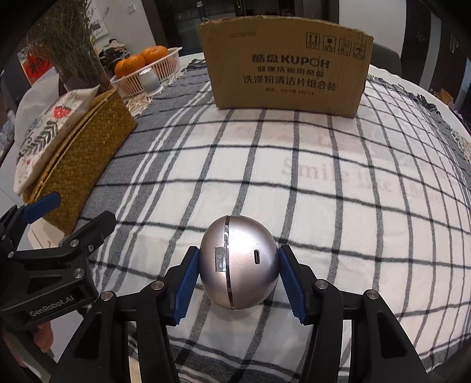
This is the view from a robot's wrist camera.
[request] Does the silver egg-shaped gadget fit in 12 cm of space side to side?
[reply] yes
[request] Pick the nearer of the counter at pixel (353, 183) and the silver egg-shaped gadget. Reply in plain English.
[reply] From the camera's viewpoint, the closer of the counter and the silver egg-shaped gadget is the silver egg-shaped gadget.
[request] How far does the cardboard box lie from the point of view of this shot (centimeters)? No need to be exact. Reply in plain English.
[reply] Relative to the camera, the cardboard box sits at a depth of 18 cm.
